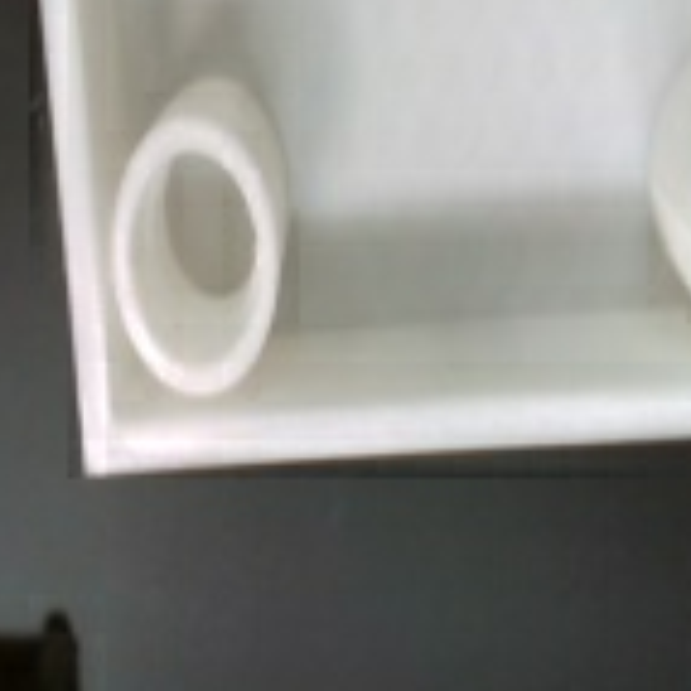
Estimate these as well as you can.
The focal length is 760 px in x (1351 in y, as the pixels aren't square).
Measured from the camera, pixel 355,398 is 0.156 m away.
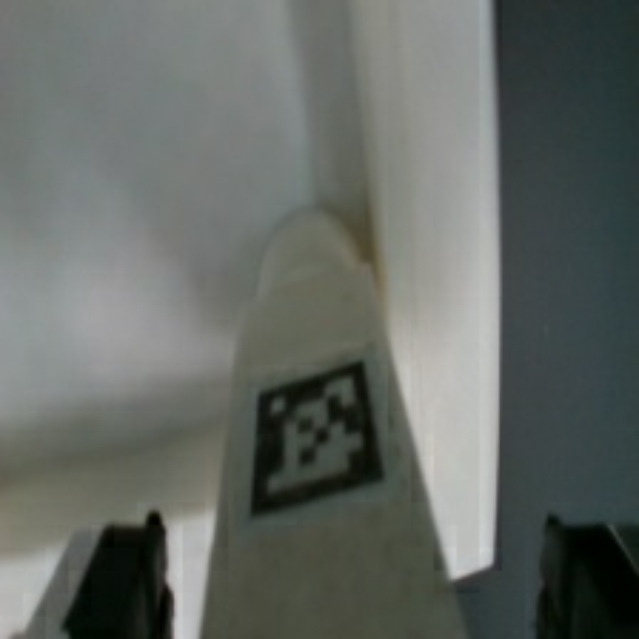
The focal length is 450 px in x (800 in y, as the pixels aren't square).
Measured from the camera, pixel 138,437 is 0.141 m away.
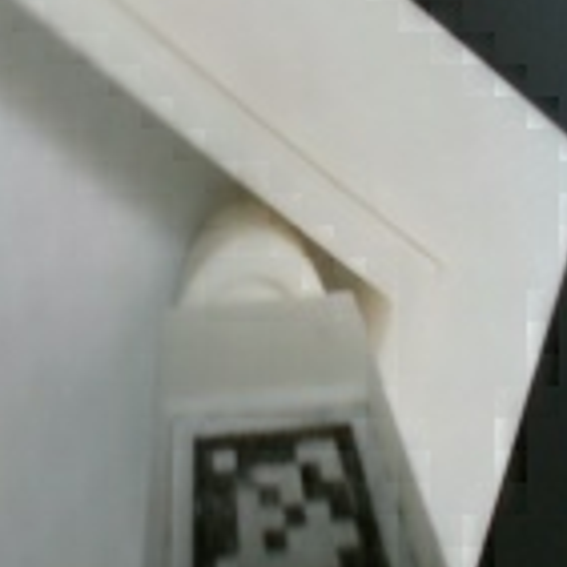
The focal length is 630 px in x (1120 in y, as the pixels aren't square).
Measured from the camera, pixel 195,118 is 0.107 m away.
